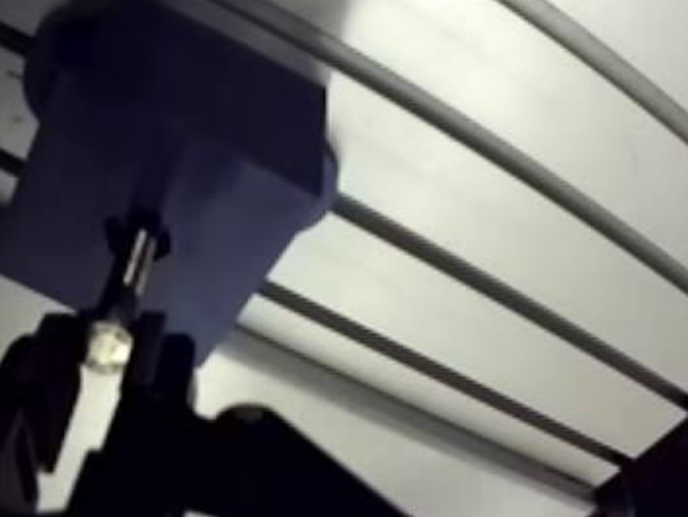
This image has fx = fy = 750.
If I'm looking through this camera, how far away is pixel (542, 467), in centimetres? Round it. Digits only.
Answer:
37
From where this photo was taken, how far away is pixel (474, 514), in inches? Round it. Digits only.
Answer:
15
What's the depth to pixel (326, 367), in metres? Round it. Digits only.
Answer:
0.33
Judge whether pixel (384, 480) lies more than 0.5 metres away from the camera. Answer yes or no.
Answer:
no
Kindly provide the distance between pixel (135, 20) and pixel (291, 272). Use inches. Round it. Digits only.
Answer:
5
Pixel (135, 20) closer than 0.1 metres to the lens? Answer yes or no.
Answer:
no
